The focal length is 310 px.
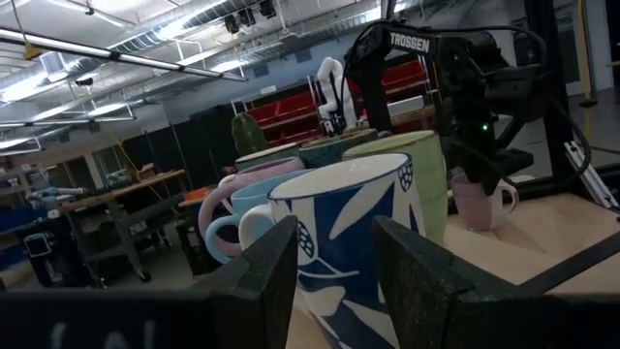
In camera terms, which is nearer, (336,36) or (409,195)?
(409,195)

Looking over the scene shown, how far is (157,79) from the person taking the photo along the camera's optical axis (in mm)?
4918

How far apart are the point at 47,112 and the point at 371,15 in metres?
5.150

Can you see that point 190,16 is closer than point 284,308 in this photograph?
No

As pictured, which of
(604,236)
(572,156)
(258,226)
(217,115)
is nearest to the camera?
(258,226)

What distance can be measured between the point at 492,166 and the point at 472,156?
0.033 metres

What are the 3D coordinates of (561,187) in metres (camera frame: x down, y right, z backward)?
(0.022, 0.538, -0.670)

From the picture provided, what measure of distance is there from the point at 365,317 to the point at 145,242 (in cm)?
434.4

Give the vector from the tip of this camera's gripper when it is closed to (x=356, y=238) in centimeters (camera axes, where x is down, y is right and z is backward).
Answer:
(1.0, 1.0, -3.6)

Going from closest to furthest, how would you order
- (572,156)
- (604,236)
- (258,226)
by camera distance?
1. (258,226)
2. (604,236)
3. (572,156)

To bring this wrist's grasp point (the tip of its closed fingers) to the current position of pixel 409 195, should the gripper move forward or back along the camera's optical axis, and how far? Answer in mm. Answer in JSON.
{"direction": "forward", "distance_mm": 45}

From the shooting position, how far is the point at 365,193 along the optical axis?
143mm

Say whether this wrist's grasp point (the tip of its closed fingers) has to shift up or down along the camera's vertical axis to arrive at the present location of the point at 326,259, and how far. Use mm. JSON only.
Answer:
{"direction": "down", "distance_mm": 21}

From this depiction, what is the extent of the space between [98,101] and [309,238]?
19.397 ft

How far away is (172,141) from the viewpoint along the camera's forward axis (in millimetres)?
4546

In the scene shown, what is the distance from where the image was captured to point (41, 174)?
4326 mm

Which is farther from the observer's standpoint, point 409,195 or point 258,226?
point 258,226

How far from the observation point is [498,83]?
456 millimetres

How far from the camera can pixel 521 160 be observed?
0.471 metres

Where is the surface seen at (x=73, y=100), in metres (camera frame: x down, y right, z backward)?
(-1.185, -3.676, -4.772)

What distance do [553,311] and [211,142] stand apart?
473.2 centimetres

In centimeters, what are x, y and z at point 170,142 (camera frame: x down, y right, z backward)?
(-50.0, -205.2, -454.4)

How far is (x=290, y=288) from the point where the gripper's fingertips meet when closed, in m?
0.031

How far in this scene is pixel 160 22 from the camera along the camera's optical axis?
3717 millimetres

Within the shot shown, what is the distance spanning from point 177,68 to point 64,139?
2.091 metres

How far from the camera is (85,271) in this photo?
11.372 ft

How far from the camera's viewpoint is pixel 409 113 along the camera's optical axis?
9.632ft
